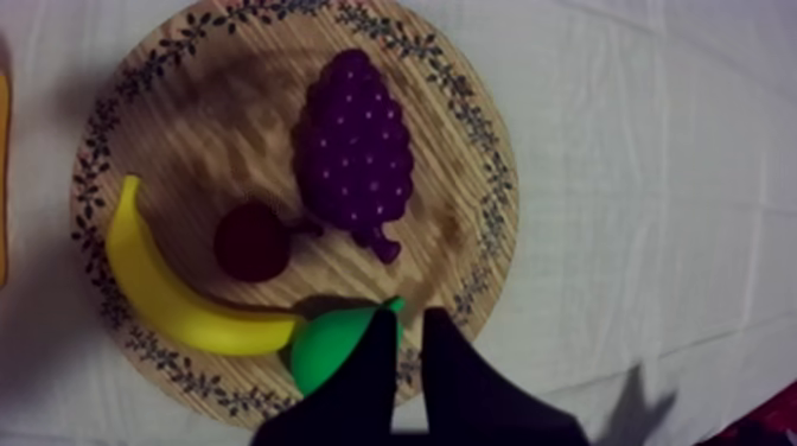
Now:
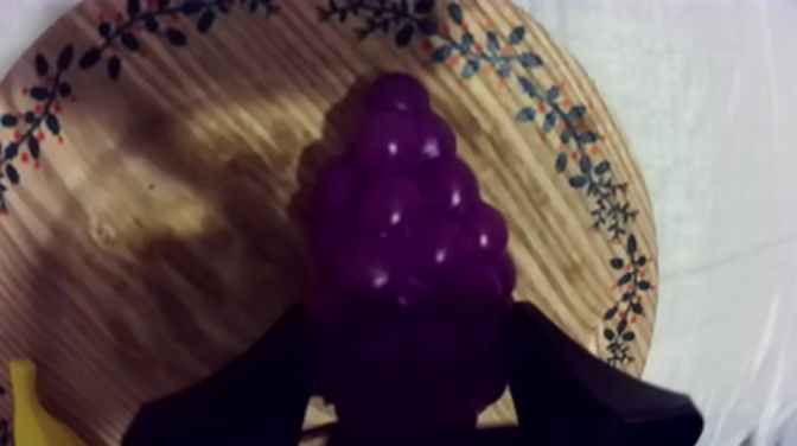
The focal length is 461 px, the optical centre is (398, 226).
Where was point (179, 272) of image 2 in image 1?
[244, 137]
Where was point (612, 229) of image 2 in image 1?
[483, 146]
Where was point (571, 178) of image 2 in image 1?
[456, 114]
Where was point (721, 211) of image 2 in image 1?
[572, 158]
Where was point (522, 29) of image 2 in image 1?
[432, 35]
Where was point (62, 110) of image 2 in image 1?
[199, 44]
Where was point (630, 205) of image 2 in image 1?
[494, 134]
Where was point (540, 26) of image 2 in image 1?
[442, 35]
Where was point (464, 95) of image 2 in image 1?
[401, 66]
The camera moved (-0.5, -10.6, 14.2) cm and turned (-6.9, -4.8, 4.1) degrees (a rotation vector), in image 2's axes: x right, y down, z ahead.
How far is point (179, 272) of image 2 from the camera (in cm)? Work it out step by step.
Same point in image 1: (244, 137)
Lens distortion: too large to triangulate
Estimated depth ≈ 15.3 cm
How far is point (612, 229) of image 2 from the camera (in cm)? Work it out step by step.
Same point in image 1: (483, 146)
Lens distortion: too large to triangulate
Estimated depth ≈ 18.0 cm
